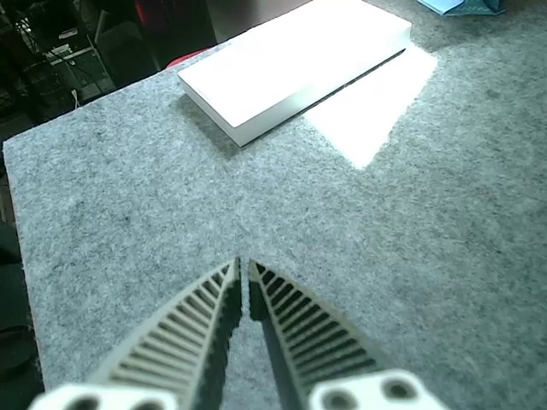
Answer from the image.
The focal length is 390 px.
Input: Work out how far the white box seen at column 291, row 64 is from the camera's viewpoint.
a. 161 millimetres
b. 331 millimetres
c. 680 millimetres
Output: b. 331 millimetres
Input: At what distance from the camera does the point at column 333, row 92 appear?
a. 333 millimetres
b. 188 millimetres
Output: a. 333 millimetres
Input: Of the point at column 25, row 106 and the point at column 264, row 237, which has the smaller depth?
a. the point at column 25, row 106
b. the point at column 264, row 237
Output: b. the point at column 264, row 237
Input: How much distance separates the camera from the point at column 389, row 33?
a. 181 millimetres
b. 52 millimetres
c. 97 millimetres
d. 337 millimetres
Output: d. 337 millimetres
